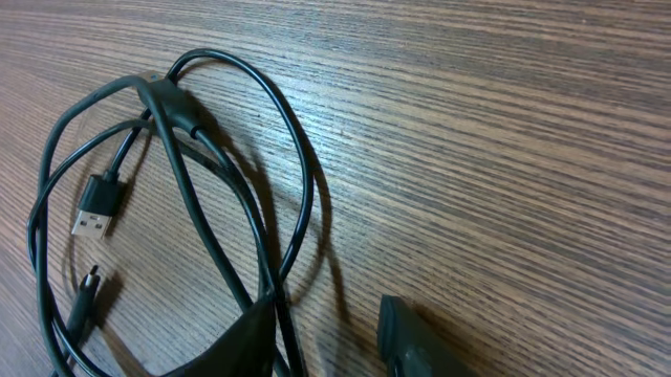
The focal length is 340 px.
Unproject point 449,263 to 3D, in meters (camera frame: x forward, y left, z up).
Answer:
(0.094, -0.033, -0.021)

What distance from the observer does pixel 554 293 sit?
0.083m

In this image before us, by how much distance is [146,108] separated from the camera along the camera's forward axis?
6.11 inches

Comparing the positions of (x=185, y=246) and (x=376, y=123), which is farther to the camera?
(x=185, y=246)

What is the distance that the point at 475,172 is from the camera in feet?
0.311

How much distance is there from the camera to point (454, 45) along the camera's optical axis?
10.2 centimetres

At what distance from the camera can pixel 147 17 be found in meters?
0.170

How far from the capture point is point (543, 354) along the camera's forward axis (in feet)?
0.270

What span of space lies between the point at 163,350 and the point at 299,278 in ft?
0.228

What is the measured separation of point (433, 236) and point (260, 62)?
9.3 cm

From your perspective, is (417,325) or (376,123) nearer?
(417,325)

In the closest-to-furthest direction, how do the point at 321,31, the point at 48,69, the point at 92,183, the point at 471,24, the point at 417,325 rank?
the point at 417,325 < the point at 471,24 < the point at 321,31 < the point at 92,183 < the point at 48,69

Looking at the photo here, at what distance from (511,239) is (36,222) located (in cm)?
20.3

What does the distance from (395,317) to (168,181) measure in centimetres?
11.3

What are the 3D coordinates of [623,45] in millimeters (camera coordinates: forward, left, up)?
(84, -73, 36)

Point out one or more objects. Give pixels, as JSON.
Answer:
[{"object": "cables", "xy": [180, 108]}]

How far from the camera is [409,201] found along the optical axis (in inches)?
4.00

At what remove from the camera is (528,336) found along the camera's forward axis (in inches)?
3.31
